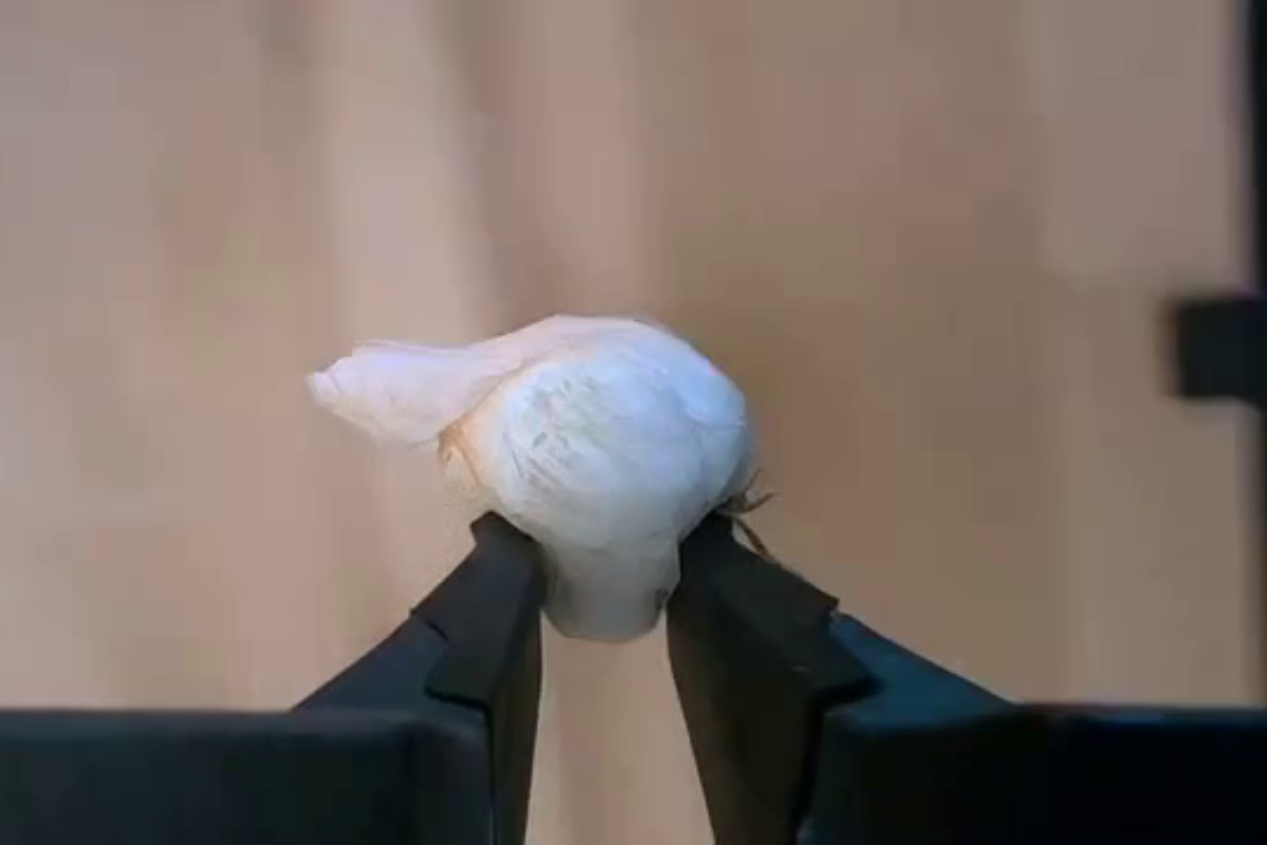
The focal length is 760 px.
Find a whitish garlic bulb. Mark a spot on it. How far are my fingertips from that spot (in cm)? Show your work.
Where the fingertips would meet: at (597, 563), depth ~ 11.0 cm
Whitish garlic bulb: at (590, 458), depth ~ 9.1 cm
Forward = object depth - fingertip depth = 9.1 - 11.0 = -1.9 cm
Right of the fingertips ~ -0.3 cm
Down from the fingertips ~ -1.6 cm
Total distance = sqrt(forward**2 + right**2 + down**2) = sqrt((-1.9)**2 + (-0.3)**2 + (-1.6)**2) = 2.5 cm
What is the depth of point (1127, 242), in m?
0.178
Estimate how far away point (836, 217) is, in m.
0.185
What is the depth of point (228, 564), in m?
0.214
